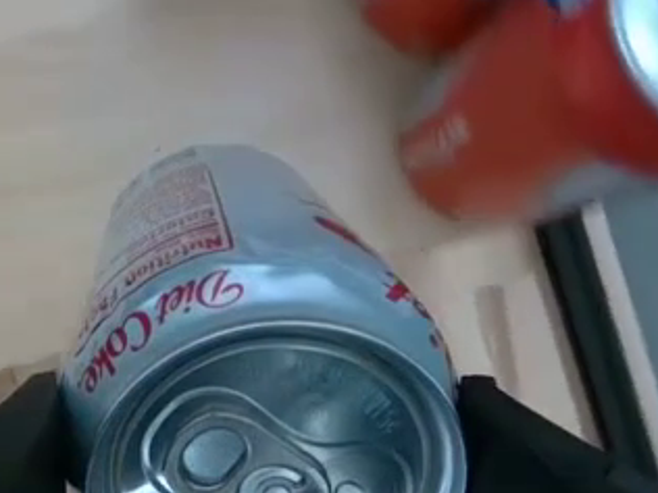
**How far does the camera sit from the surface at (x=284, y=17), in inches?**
10

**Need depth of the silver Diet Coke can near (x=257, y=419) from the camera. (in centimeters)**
9

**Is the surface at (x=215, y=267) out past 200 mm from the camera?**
Nope.

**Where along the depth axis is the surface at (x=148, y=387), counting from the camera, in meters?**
0.08

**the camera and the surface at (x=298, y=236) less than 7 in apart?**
Yep.

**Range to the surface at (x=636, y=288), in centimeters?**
44

